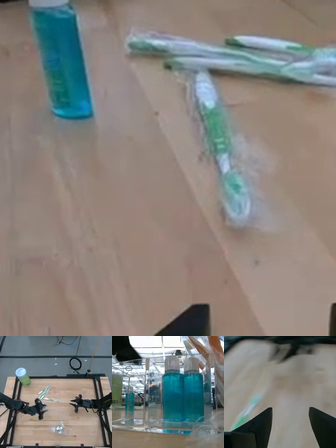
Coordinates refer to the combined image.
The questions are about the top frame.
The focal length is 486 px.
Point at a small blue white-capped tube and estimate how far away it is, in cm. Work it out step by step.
Pixel: (54, 50)
Edges: (38, 46), (80, 37)
Apparent size = sqrt((80 - 38)**2 + (46 - 37)**2) = 43 px
Actual size ~ 2.6 cm
Distance from the camera = focal length * actual size / apparent size = 486 * 2.6 / 43 = 29.4 cm
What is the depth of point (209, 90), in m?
0.34
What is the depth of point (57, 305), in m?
0.21
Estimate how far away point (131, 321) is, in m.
0.20
